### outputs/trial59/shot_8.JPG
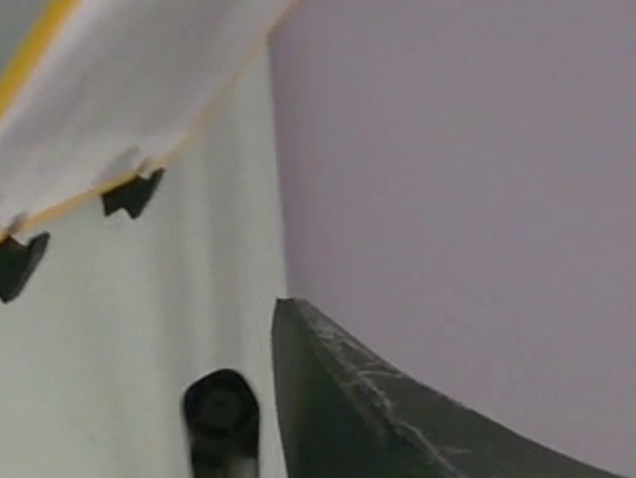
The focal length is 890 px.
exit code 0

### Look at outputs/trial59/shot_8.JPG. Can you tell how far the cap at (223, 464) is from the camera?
14.0 cm

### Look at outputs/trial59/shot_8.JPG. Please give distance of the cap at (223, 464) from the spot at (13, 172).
17.6 cm

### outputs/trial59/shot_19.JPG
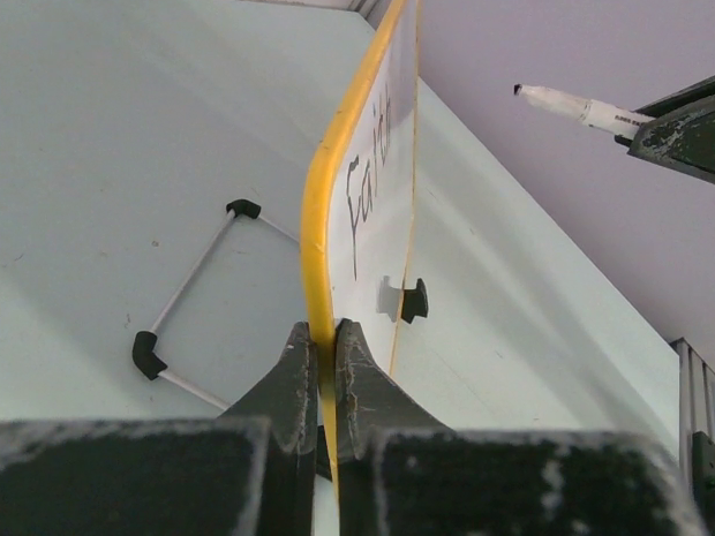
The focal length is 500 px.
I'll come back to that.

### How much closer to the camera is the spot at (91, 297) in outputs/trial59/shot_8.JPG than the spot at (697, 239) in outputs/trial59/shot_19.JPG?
25.3 cm

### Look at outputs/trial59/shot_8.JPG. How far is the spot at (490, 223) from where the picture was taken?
92.8 cm

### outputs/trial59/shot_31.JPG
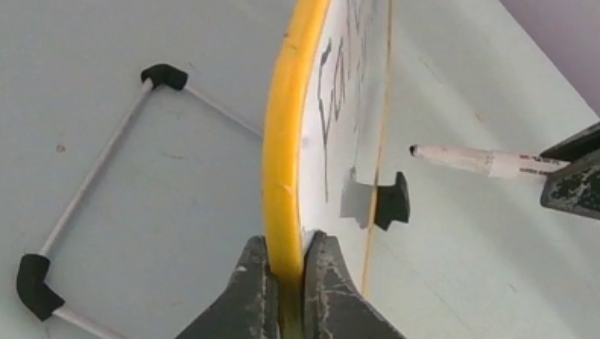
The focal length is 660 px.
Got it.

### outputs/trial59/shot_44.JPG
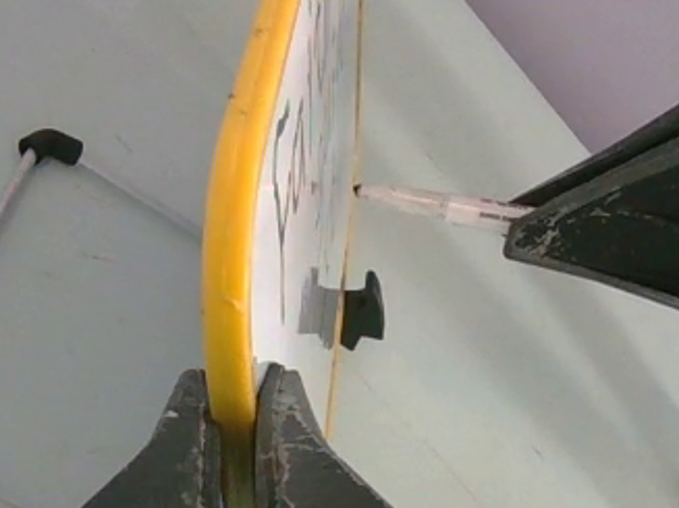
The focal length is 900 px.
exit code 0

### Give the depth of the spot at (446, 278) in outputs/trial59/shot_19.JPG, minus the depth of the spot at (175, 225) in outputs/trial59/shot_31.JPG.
17.0 cm

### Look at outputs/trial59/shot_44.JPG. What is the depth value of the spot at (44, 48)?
38.2 cm

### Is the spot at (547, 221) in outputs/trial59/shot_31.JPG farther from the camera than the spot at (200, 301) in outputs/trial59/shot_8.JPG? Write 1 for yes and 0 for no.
0

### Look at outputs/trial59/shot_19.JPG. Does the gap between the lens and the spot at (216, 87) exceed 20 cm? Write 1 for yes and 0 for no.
1

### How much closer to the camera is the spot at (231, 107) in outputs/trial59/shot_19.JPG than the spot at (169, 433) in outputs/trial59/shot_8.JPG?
10.7 cm

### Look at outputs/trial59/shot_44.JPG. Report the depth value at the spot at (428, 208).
30.7 cm

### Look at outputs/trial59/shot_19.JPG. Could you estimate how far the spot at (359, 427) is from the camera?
7.4 cm

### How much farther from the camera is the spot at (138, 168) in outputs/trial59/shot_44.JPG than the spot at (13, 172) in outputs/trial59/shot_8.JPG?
9.8 cm

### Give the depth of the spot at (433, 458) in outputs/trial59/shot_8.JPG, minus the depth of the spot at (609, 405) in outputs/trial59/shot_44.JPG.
-47.2 cm

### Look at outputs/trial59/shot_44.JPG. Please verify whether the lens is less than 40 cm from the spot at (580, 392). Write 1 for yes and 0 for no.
0

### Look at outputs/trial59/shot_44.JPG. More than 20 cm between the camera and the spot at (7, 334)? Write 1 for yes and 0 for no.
1

